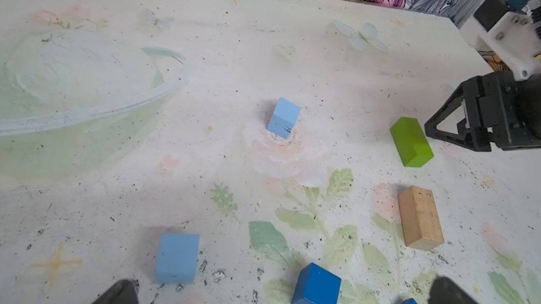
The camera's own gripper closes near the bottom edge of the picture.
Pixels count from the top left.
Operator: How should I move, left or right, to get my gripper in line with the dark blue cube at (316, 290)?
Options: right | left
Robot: right
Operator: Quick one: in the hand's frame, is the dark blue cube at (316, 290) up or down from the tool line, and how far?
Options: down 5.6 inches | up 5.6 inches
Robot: down 5.6 inches
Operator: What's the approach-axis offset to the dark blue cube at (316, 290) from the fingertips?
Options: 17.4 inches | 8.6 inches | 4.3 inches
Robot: 4.3 inches
